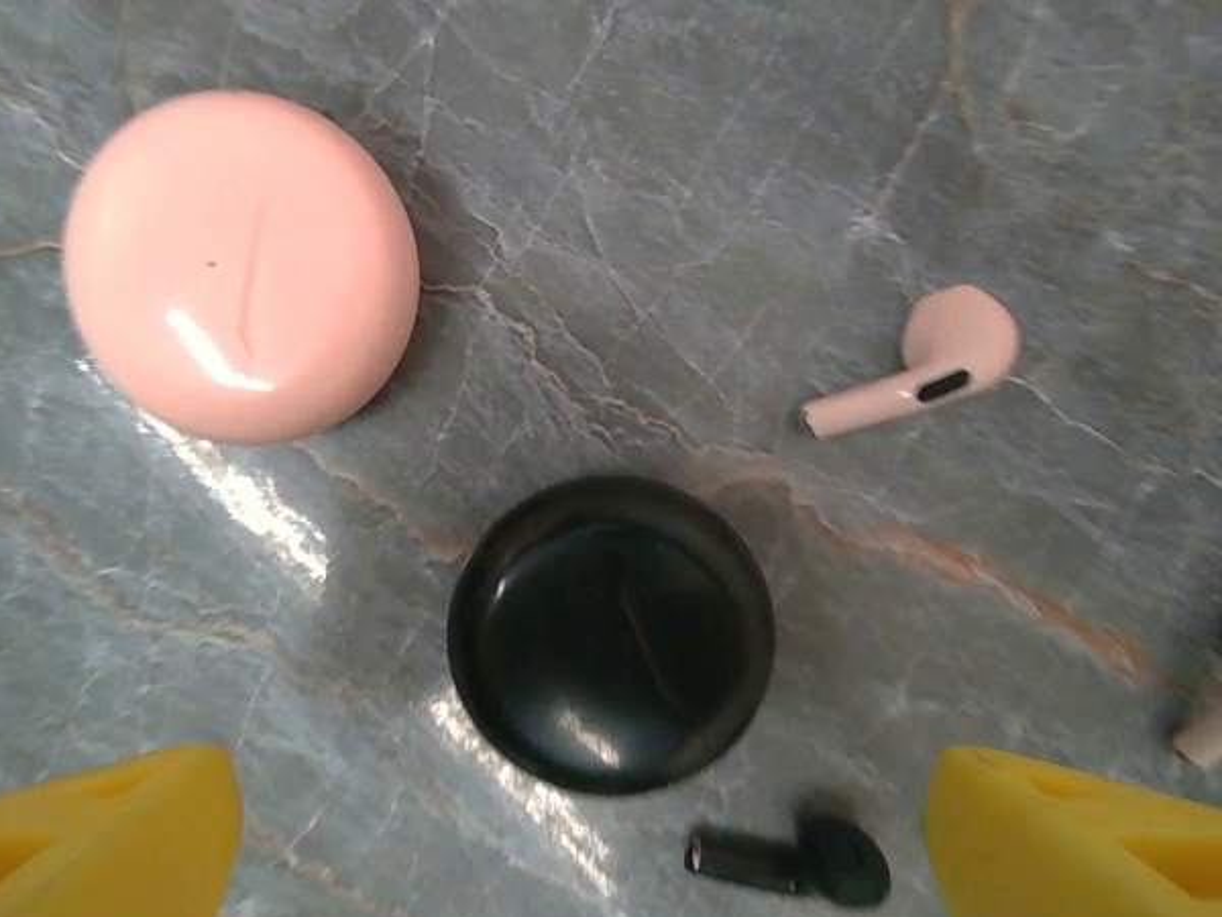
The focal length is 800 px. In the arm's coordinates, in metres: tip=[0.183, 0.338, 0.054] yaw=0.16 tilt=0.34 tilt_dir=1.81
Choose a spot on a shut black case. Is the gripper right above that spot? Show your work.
Shut black case: at (612, 632)
Where the gripper would land: (585, 704)
Error right in the picture ≈ 0.004 m
Error up in the picture ≈ 0.011 m
Picture right, in the arm's axes = (cos(yaw), sin(yaw)) = (cos(0.16), sin(0.16)) = (0.987, 0.159)
Picture up, in the arm's axes = (-sin(yaw), cos(yaw)) = (-0.159, 0.987)
Move = error right · picture right + error up · picture up = 0.004 · (0.987, 0.159) + 0.011 · (-0.159, 0.987) = (0.002, 0.011) m
Goal = tip + move = (0.183, 0.338) + (0.002, 0.011) = (0.185, 0.349) m
Distance to move = √(0.002² + 0.011²) = 0.011 m
Lined up (within 0.02 m)? 0.011 < 0.02, so yes
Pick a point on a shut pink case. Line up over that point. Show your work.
Shut pink case: at (243, 267)
Where the gripper would land: (585, 704)
Error right in the picture ≈ -0.047 m
Error up in the picture ≈ 0.062 m
Picture right, in the arm's axes = (cos(yaw), sin(yaw)) = (cos(0.16), sin(0.16)) = (0.987, 0.159)
Picture up, in the arm's axes = (-sin(yaw), cos(yaw)) = (-0.159, 0.987)
Move = error right · picture right + error up · picture up = -0.047 · (0.987, 0.159) + 0.062 · (-0.159, 0.987) = (-0.056, 0.054) m
Goal = tip + move = (0.183, 0.338) + (-0.056, 0.054) = (0.127, 0.392) m
Distance to move = √((-0.056)² + 0.054²) = 0.078 m
Lined up to begin with (within 0.02 m)? 0.078 ≥ 0.02, so no
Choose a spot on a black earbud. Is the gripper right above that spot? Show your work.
Black earbud: at (791, 860)
Where the gripper would land: (585, 704)
Error right in the picture ≈ 0.036 m
Error up in the picture ≈ -0.034 m
Picture right, in the arm's axes = (cos(yaw), sin(yaw)) = (cos(0.16), sin(0.16)) = (0.987, 0.159)
Picture up, in the arm's axes = (-sin(yaw), cos(yaw)) = (-0.159, 0.987)
Move = error right · picture right + error up · picture up = 0.036 · (0.987, 0.159) + (-0.034) · (-0.159, 0.987) = (0.041, -0.028) m
Goal = tip + move = (0.183, 0.338) + (0.041, -0.028) = (0.224, 0.310) m
Distance to move = √(0.041² + (-0.028)²) = 0.050 m
Lined up (within 0.02 m)? 0.050 ≥ 0.02, so no
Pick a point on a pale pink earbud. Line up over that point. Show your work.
Pale pink earbud: at (917, 365)
Where the gripper would land: (585, 704)
Error right in the picture ≈ 0.051 m
Error up in the picture ≈ 0.050 m
Picture right, in the arm's axes = (cos(yaw), sin(yaw)) = (cos(0.16), sin(0.16)) = (0.987, 0.159)
Picture up, in the arm's axes = (-sin(yaw), cos(yaw)) = (-0.159, 0.987)
Move = error right · picture right + error up · picture up = 0.051 · (0.987, 0.159) + 0.050 · (-0.159, 0.987) = (0.042, 0.057) m
Goal = tip + move = (0.183, 0.338) + (0.042, 0.057) = (0.225, 0.395) m
Distance to move = √(0.042² + 0.057²) = 0.071 m
Lined up to begin with (within 0.02 m)? 0.071 ≥ 0.02, so no
